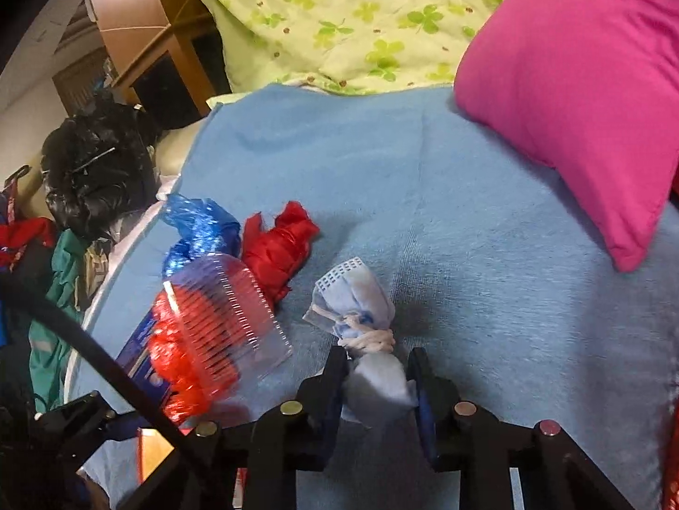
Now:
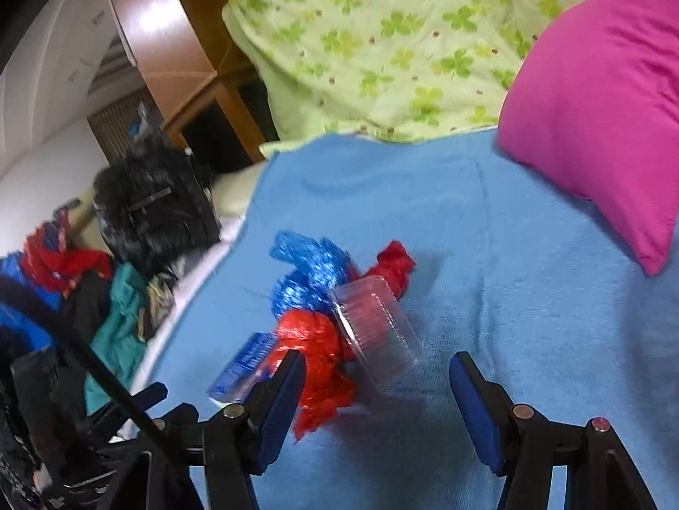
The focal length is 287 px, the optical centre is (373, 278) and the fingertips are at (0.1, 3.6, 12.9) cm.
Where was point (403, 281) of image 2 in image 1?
[300, 250]
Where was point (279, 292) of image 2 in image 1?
[166, 263]
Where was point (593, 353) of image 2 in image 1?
[534, 366]
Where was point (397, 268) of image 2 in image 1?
[292, 235]
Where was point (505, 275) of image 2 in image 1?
[429, 250]
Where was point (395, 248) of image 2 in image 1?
[293, 210]
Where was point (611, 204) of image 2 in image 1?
[581, 175]
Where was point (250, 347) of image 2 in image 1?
[146, 323]
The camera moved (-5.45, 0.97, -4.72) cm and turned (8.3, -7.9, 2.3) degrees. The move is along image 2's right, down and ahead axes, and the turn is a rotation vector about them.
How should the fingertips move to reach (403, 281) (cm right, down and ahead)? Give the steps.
Match in image 1: (300, 250)
Lens distortion: small
With the camera's turn undone = (300, 250) rotated by (-8.3, 7.9, -2.3) degrees = (341, 294)
Shift in x = 341 - 403 = -62 px
Pixels from centre = 341 - 373 = -32 px
Depth = (focal length * move right - pixels from centre * move ahead) / shift = (287 * (-5.45) - (-32) * (-4.72)) / (-62) = (-1564.15 - 151.04) / (-62) = -1715.19 / (-62) = 27.7 cm
Right of the camera = (x - centre x) * depth / focal length = (403 - 373) * 27.7 / 287 = 2.9 cm
Down from the camera = (y - centre y) * depth / focal length = (281 - 278) * 27.7 / 287 = 0.3 cm
Offset = (right, down, depth) - fingertips = (2.9, 0.3, 27.7) - (0.1, 3.6, 12.9) = (2.8, -3.3, 14.8) cm
Between the fingers? no
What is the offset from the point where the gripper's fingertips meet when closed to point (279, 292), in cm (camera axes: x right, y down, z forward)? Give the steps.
Match in image 1: (166, 263)
Lens distortion: too large to triangulate
Estimated depth: about 26.2 cm
Right of the camera: about -9.0 cm
Down from the camera: about 1.3 cm
Offset = (right, down, depth) - fingertips = (-9.0, 1.3, 26.2) - (0.1, 3.6, 12.9) = (-9.1, -2.3, 13.3) cm
Between the fingers? no
